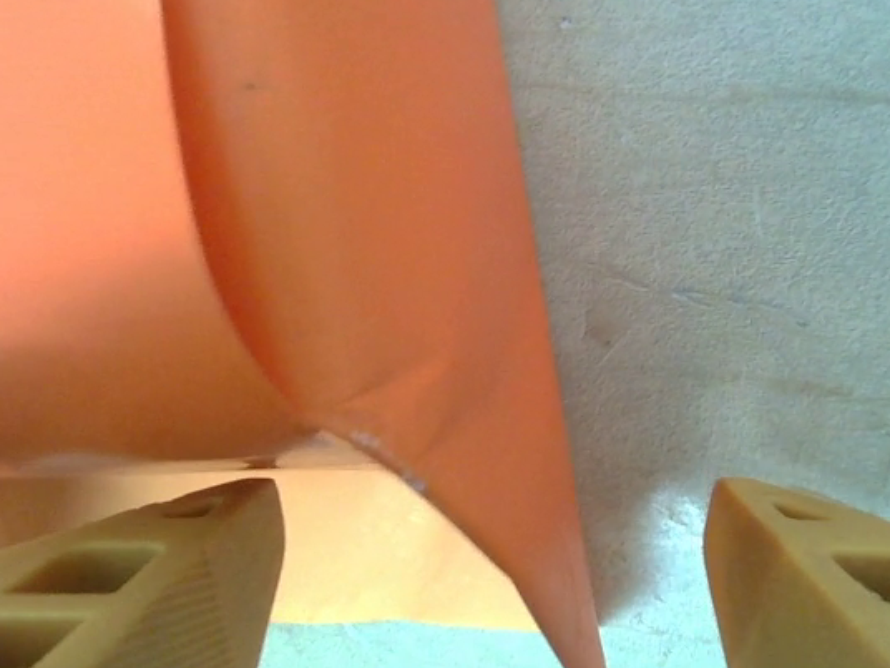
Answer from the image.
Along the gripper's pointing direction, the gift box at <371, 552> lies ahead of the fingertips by 2.5 centimetres.
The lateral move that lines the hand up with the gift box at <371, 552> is 2.6 centimetres to the left.
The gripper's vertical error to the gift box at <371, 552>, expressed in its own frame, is 3.9 centimetres down.
